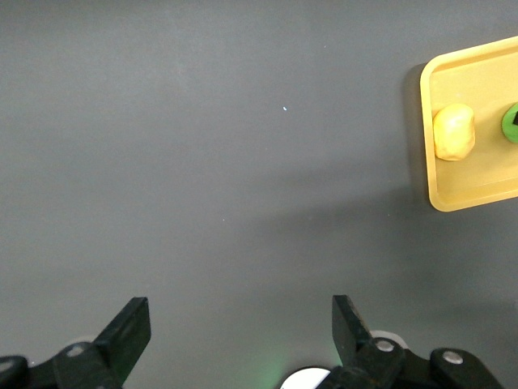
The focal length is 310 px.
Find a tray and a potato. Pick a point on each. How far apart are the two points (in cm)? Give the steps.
Tray: at (470, 190), depth ≈ 56.5 cm
Potato: at (455, 131), depth ≈ 49.3 cm
Difference across the image ≈ 11.6 cm
Depth difference = 56.5 − 49.3 = 7.2 cm
Distance = √(difference across the image² + depth difference²) = √(11.6² + 7.2²) = 13.7 cm
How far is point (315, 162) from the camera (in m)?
0.549
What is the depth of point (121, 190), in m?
0.557
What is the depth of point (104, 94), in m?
0.511
